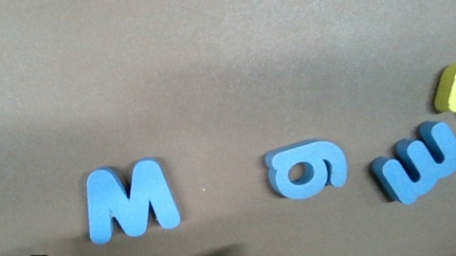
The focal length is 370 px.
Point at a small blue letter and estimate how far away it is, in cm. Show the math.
Position in the image: (322, 157)
Opposite edges: (269, 180), (345, 157)
Span in the image = √((345 − 269)² + (180 − 157)²) = 79 px
Real span ≈ 3.5 cm
Distance = focal length × real span / span in the image = 370 × 3.5 / 79 = 16.4 cm
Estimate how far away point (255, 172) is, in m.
0.164
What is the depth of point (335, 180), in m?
0.161
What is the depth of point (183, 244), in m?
0.165
